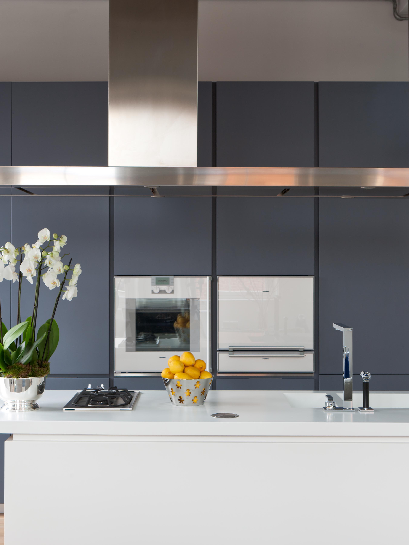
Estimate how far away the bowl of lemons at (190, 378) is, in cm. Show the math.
Edges: (187, 351), (187, 406)
Physical span ≈ 24.5 cm
Apparent span = 406 - 351 = 55 px
Focal length ≈ 560 px
Depth = focal length * physical span / apparent span = 560 * 24.5 / 55 = 249.5 cm
